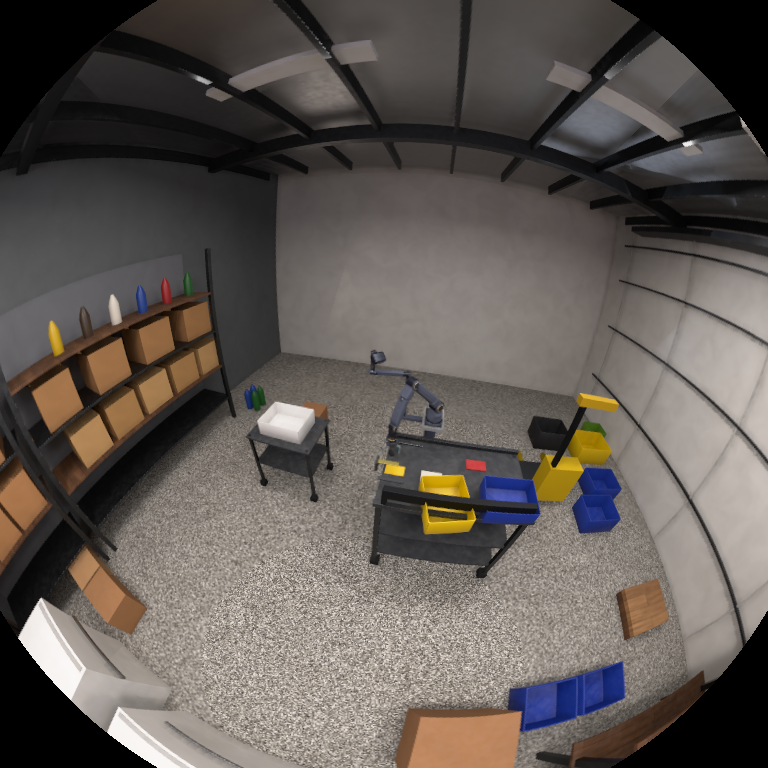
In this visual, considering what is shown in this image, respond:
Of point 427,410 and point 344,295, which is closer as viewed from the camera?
point 427,410

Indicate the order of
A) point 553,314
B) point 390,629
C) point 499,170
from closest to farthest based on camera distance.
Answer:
point 390,629 < point 499,170 < point 553,314

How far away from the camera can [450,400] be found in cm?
404.4

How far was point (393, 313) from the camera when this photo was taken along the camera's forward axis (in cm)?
445.2

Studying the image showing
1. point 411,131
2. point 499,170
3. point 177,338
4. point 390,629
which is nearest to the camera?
point 390,629

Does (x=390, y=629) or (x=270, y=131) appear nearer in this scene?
(x=390, y=629)

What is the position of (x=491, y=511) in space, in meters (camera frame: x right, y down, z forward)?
(0.567, 0.672, 1.229)

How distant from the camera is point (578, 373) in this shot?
4179 mm

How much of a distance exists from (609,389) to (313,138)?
523.4 cm

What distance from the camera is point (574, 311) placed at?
3707 millimetres

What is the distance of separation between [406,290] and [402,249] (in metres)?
0.69

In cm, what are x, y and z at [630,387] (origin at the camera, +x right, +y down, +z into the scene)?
(352.0, 5.0, 269.4)

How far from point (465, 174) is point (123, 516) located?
20.397 ft

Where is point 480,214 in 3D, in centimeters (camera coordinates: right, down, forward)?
(148.7, -261.2, 338.6)

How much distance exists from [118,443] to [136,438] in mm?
759

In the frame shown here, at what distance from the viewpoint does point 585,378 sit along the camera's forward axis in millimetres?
4008

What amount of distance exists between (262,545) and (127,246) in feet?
10.31

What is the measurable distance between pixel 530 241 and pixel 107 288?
215.62 inches

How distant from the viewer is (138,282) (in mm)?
1819

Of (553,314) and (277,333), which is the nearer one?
(553,314)

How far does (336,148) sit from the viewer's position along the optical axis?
248.2cm

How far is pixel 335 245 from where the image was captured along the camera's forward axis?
406.5cm

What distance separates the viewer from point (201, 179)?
2113 millimetres
